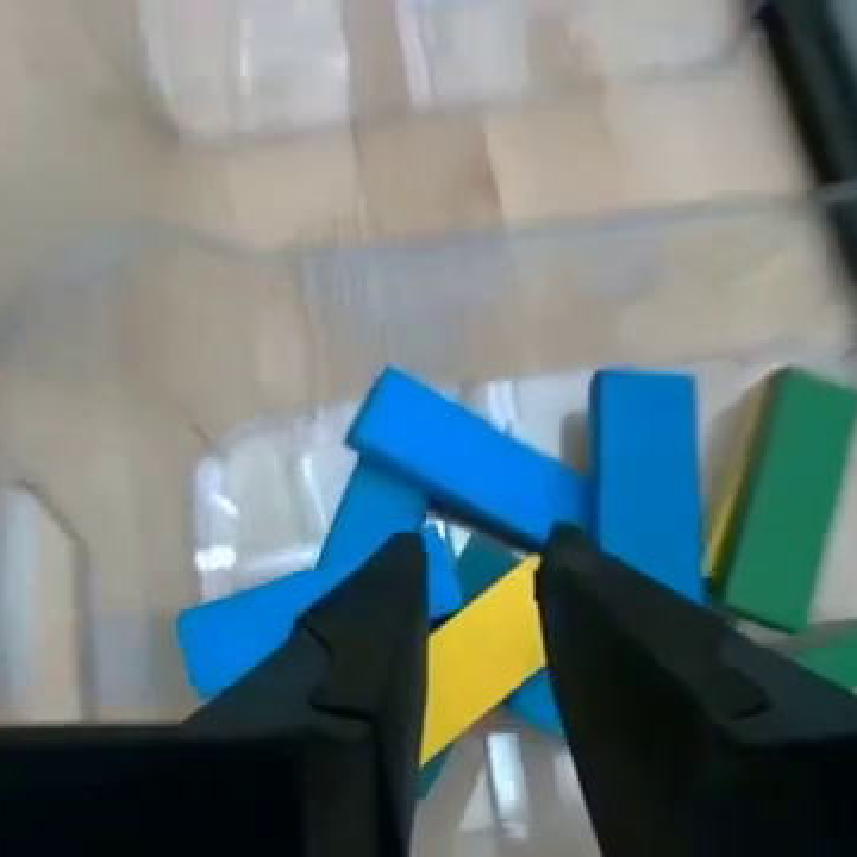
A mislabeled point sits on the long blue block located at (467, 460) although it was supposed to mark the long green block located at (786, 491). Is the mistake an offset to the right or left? left
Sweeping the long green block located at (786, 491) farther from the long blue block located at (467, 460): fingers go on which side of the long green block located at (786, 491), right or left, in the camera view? left
